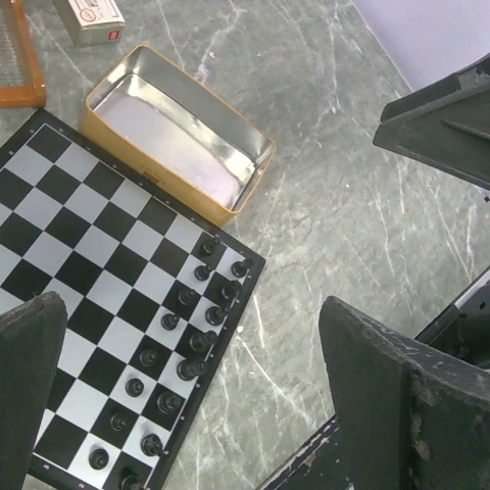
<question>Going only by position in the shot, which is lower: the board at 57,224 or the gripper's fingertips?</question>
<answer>The gripper's fingertips</answer>
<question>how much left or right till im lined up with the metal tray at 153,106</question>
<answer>Left by 2.4 inches</answer>
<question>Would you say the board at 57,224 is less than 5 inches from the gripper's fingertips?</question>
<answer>No</answer>
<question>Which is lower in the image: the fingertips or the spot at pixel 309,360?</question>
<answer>The spot at pixel 309,360</answer>
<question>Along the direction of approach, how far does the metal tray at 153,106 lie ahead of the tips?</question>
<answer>14.5 inches</answer>
